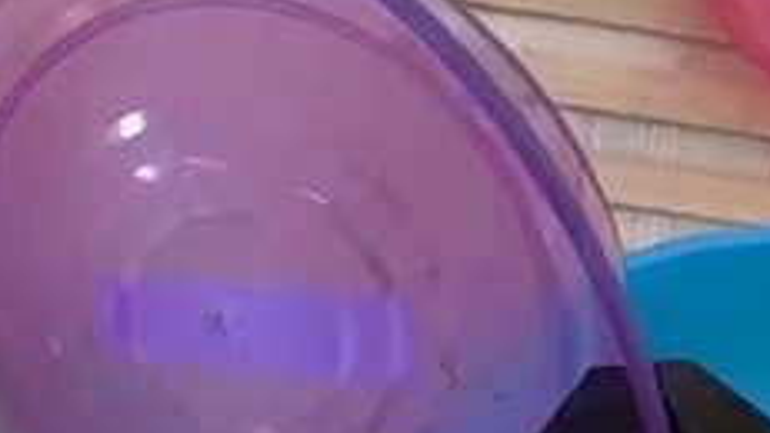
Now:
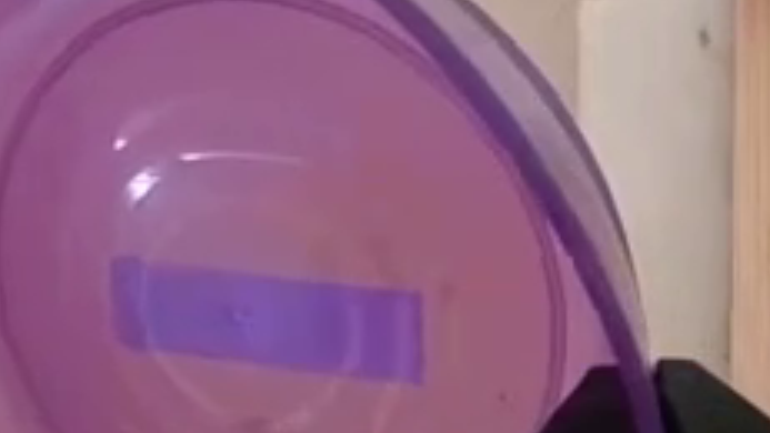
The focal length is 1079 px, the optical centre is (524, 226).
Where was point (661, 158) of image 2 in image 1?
out of view
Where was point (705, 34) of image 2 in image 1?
out of view
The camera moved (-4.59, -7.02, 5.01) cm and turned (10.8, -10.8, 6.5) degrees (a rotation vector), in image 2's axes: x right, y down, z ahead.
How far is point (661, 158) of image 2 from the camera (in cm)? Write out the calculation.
Match in image 1: out of view, so can't triangulate
Depth by eye: about 31.2 cm
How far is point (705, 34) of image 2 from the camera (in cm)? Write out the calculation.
Match in image 1: out of view, so can't triangulate
Depth by eye: about 31.9 cm
